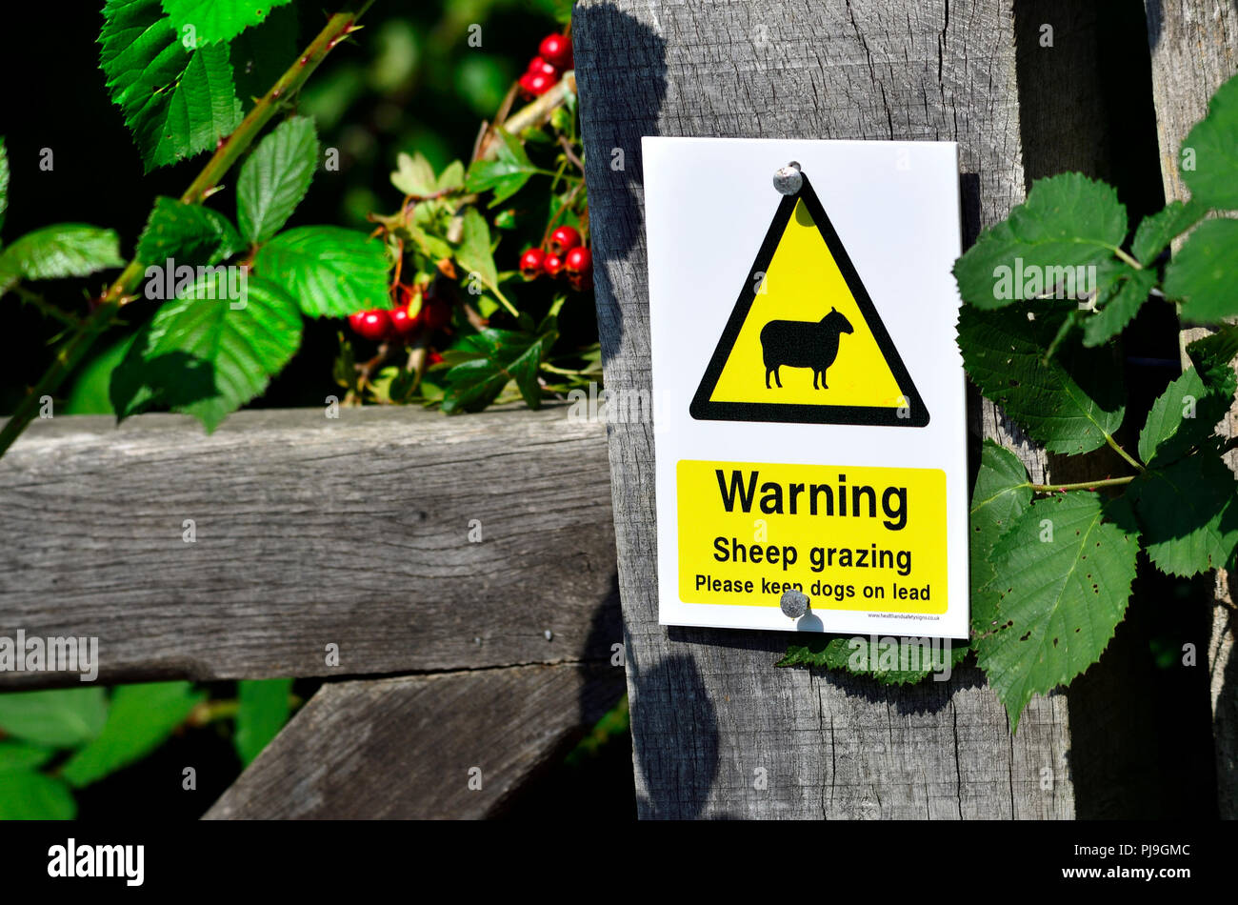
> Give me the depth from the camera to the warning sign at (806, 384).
Its depth is about 53.6 centimetres.
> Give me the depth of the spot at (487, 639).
Its depth is about 66.9 centimetres.
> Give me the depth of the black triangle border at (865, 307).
Its depth is about 52.9 centimetres.
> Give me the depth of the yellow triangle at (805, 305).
Its depth is about 53.2 centimetres.
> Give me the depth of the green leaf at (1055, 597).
Its depth is about 51.1 centimetres.
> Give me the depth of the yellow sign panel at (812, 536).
Its depth is about 54.9 centimetres.
